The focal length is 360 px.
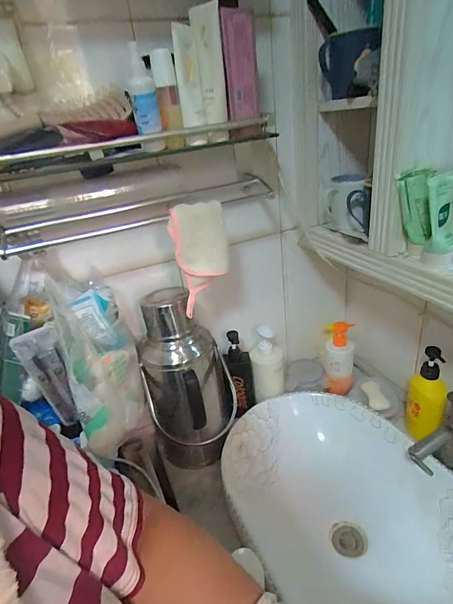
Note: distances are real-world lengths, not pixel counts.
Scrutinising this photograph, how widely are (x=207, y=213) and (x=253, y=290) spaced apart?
0.29m

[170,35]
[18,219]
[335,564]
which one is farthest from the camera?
[335,564]

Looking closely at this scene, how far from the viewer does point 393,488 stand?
2.413 ft

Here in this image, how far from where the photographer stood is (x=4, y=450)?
232 mm

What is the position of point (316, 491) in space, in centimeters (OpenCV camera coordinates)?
(19.7, 41.7, 78.8)

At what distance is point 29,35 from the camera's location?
1.763 ft

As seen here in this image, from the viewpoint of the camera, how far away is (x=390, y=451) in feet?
2.52

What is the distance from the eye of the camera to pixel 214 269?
60.6cm

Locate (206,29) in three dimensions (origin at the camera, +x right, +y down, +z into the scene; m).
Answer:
(-0.030, -0.411, 0.551)

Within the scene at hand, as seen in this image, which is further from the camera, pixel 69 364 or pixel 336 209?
pixel 336 209

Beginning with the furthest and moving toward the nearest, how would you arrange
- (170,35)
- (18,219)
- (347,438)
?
(347,438) > (18,219) > (170,35)

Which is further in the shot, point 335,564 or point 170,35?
point 335,564

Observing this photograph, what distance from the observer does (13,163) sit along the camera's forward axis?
1.612 feet

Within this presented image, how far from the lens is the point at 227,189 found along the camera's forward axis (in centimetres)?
70.9

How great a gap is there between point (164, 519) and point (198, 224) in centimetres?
43.2

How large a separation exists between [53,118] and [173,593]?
0.59m

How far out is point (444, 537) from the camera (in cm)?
63.7

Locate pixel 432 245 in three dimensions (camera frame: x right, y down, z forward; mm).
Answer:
(311, -85, 541)

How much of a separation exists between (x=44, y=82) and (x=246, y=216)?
1.405 ft

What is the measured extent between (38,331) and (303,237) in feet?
1.88

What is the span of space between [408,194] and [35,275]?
0.61m

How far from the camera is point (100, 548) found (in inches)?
10.68

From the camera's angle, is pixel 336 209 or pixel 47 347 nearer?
pixel 47 347
